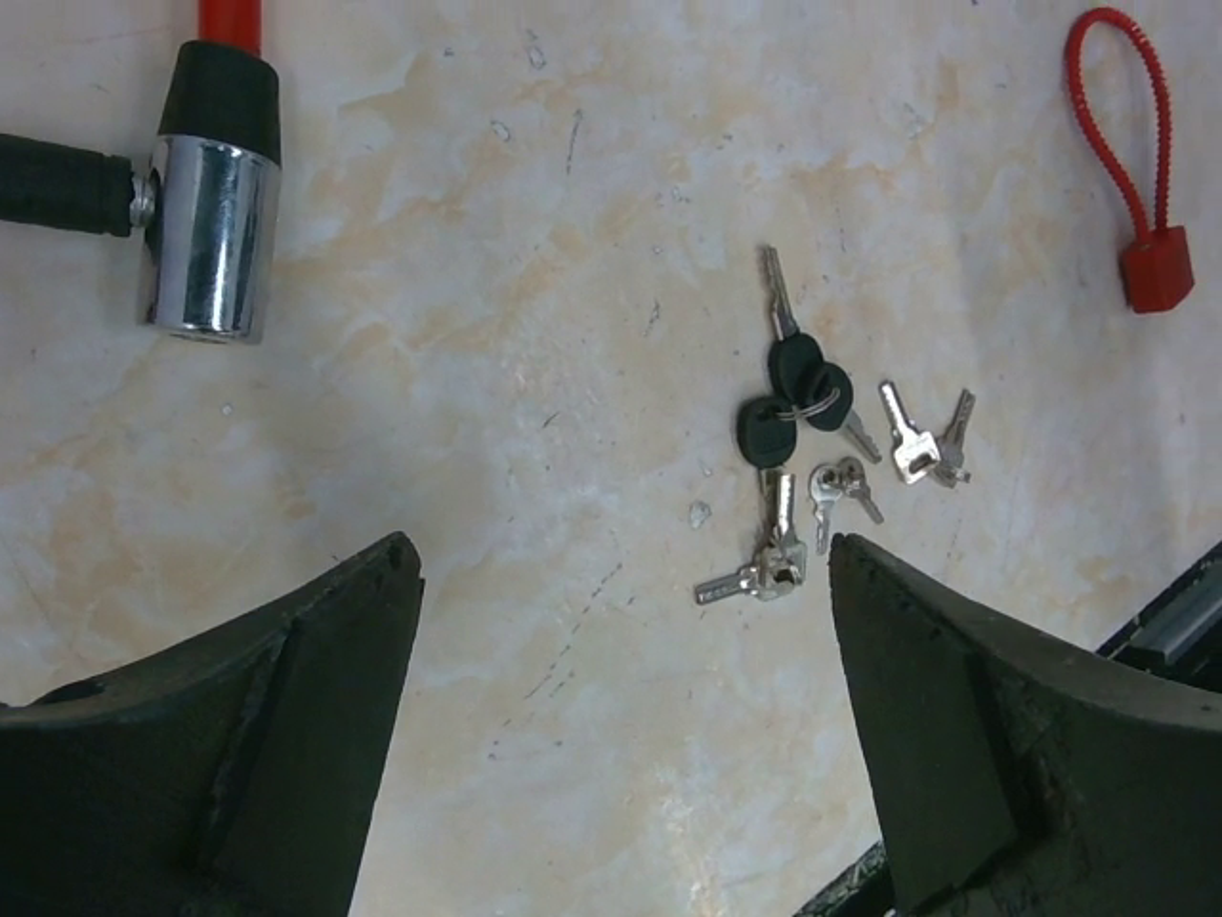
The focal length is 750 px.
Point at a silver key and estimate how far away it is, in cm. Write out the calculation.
Pixel: (913, 453)
Opposite edges: (892, 382), (923, 476)
Span in pixels = sqrt((923 - 892)^2 + (476 - 382)^2) = 99 px
True span ≈ 4.0 cm
Depth = focal length * true span / span in pixels = 750 * 4.0 / 99 = 30.3 cm
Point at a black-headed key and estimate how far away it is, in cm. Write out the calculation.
Pixel: (766, 430)
Opposite edges: (766, 396), (766, 469)
Span in pixels = 469 - 396 = 73 px
True span ≈ 2.4 cm
Depth = focal length * true span / span in pixels = 750 * 2.4 / 73 = 24.7 cm
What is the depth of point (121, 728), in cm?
6.2
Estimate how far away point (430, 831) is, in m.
0.21
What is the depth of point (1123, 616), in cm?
38.2
